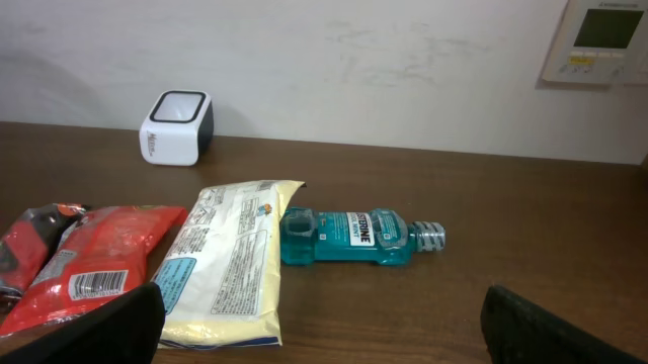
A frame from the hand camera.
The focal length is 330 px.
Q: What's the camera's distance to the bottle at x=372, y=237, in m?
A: about 0.333 m
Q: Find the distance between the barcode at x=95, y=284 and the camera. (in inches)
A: about 10.4 in
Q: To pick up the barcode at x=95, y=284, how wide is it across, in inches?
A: about 0.8 in
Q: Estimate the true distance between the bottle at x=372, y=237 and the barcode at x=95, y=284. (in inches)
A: about 9.7 in
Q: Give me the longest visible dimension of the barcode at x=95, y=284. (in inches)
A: about 1.7 in
